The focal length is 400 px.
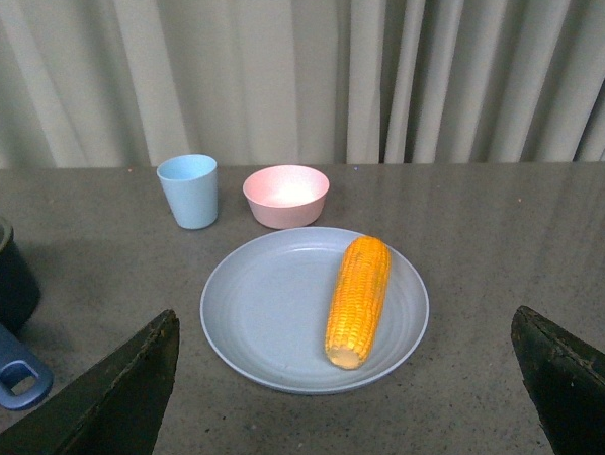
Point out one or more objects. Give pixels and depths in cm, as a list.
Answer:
- corn (356, 298): 36.8 cm
- plate (260, 304): 42.5 cm

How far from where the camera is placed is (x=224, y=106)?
69.6cm

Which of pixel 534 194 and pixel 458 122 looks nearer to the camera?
pixel 534 194

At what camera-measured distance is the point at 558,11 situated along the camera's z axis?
1.857 ft

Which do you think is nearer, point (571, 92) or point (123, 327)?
point (123, 327)

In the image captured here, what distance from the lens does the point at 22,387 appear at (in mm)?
277

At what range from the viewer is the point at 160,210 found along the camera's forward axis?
1.968 feet

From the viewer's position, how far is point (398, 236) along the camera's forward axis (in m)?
0.533

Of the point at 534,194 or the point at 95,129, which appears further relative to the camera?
the point at 95,129

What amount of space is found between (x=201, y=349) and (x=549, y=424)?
341mm

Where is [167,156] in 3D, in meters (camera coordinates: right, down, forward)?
(-0.238, -0.125, 0.716)

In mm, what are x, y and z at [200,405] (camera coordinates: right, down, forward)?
(-84, 148, 335)

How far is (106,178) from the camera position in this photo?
2.256ft

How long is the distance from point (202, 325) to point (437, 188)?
43.7 centimetres

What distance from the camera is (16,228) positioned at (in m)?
0.569

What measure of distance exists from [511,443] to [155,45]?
2.123 feet

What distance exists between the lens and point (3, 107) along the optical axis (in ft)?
2.297

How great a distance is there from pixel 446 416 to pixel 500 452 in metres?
0.043
